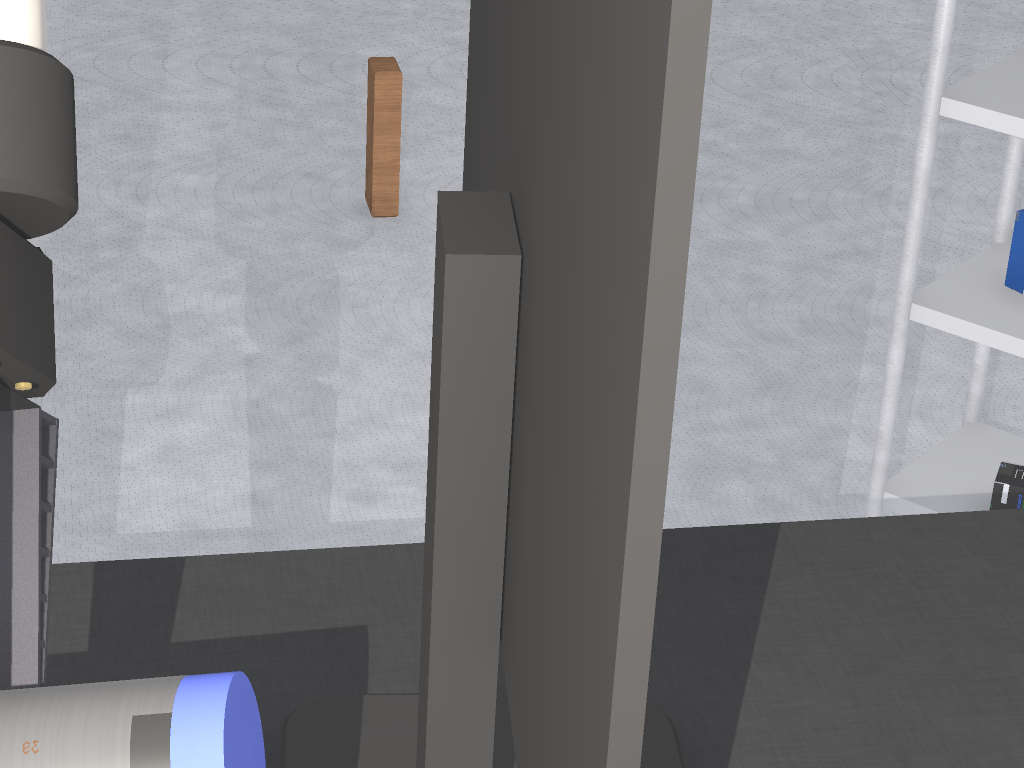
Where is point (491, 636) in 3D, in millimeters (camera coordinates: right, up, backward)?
(-7, -91, -794)

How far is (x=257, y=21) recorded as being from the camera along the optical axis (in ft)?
14.862

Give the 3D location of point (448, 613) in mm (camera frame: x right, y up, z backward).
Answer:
(-23, -82, -789)

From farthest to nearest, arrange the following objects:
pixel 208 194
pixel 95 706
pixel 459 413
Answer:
pixel 208 194 > pixel 459 413 > pixel 95 706

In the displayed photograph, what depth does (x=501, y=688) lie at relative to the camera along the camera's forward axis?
0.993 m

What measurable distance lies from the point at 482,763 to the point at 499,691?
0.171m

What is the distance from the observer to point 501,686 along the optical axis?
0.994m

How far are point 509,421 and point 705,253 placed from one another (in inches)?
112.17

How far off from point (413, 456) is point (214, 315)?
0.511m

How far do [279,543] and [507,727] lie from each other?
1.786 meters

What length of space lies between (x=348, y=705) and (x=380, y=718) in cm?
1.7

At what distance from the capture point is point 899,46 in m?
4.596

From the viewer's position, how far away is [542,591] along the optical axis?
26.20 inches

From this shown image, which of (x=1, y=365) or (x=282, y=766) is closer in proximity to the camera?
(x=1, y=365)

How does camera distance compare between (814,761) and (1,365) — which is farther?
(814,761)

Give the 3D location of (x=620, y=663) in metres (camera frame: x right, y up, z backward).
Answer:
(0.025, -0.064, -0.506)

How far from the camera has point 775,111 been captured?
420.1 cm

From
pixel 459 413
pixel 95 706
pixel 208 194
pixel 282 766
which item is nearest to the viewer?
pixel 95 706

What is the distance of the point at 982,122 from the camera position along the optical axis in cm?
187.9

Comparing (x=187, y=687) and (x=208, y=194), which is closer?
(x=187, y=687)

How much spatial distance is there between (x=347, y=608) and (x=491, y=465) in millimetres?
301

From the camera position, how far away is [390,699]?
3.161ft

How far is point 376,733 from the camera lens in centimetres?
94.1
